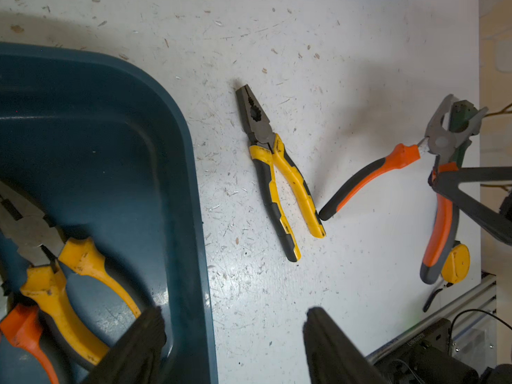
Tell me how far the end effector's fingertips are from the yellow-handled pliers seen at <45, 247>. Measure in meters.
Around 0.144 m to the yellow-handled pliers seen at <45, 247>.

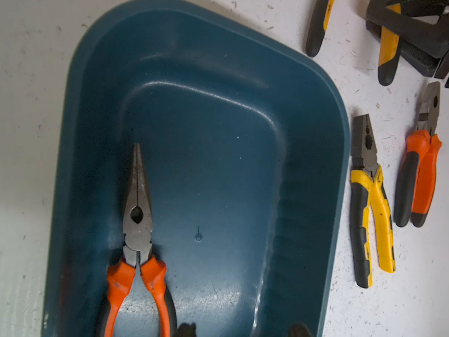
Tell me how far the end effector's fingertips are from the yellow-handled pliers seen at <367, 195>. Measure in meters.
Around 0.211 m to the yellow-handled pliers seen at <367, 195>.

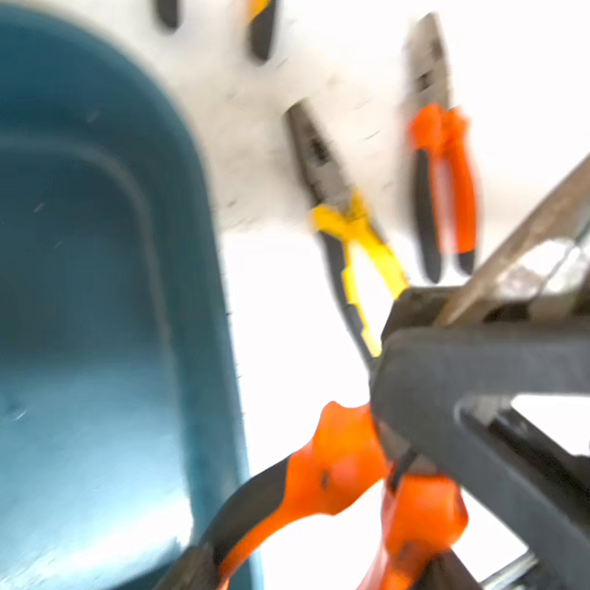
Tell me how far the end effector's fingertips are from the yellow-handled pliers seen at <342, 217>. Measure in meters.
Around 0.183 m to the yellow-handled pliers seen at <342, 217>.

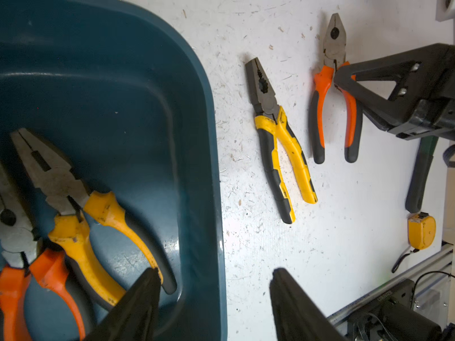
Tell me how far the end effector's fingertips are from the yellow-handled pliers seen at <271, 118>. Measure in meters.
Around 0.157 m to the yellow-handled pliers seen at <271, 118>.

